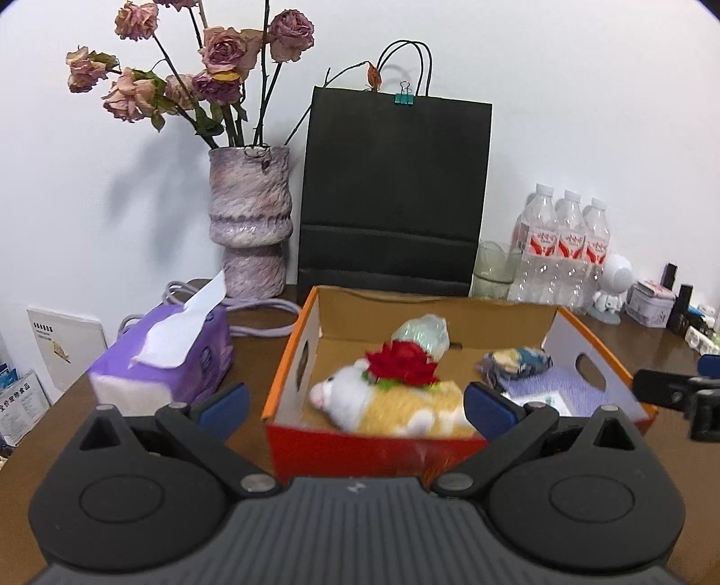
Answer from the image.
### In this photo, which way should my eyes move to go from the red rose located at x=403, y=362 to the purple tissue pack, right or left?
Left

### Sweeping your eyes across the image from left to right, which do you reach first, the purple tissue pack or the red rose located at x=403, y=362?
The purple tissue pack

